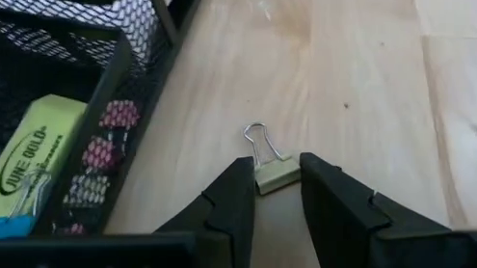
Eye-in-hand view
**If the arm adds an item to the left end of the row formed by the small pale binder clip at (275, 173) and the blue clip at (13, 220), which one does it go next to, the small pale binder clip at (275, 173) or the blue clip at (13, 220)?
1) the blue clip
2) the small pale binder clip**
1) the blue clip

**To stop the blue clip at (13, 220) from being pushed sideways into the small pale binder clip at (275, 173), which side of the blue clip at (13, 220) should a stopper go on, left or right, as the camera sees it?
1) left
2) right**
2) right

